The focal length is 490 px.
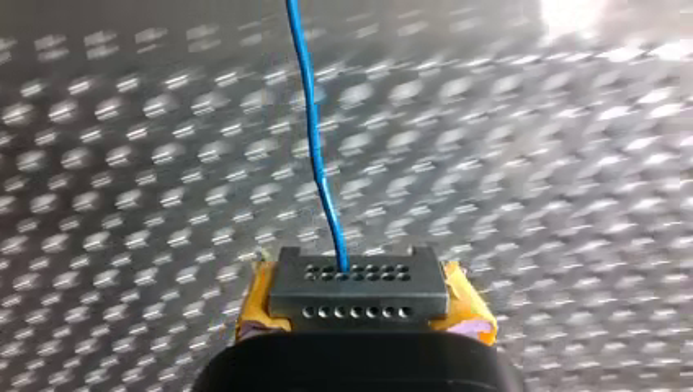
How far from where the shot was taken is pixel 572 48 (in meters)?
0.19

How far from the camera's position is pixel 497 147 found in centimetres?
20.6

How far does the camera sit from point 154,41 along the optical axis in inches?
7.49

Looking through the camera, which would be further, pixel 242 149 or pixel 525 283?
pixel 525 283

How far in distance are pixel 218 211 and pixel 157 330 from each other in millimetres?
77

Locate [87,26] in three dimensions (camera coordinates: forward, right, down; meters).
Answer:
(0.189, -0.100, -0.070)

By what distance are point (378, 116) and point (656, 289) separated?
0.517 feet

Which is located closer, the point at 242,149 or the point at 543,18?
the point at 543,18

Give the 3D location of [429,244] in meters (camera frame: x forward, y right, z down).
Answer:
(0.226, 0.037, 0.016)

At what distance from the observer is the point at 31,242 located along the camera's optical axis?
22.9cm

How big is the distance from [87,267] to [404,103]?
0.17 m

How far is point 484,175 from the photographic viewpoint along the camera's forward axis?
21.1cm

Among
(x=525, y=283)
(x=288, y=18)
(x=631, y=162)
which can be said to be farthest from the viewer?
(x=525, y=283)

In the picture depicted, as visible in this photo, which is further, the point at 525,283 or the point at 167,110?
the point at 525,283

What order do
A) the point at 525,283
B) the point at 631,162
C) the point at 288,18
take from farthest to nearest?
the point at 525,283 → the point at 631,162 → the point at 288,18

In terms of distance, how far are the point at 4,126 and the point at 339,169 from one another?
0.14 m

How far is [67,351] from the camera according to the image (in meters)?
0.26

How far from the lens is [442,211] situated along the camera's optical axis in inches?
8.62

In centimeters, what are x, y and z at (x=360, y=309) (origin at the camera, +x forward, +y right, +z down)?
(11.0, 0.3, 2.2)

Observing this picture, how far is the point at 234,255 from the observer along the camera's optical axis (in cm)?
23.0

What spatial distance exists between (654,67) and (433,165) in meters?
0.09

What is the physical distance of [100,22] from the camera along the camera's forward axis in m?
0.19

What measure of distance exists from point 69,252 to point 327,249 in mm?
121
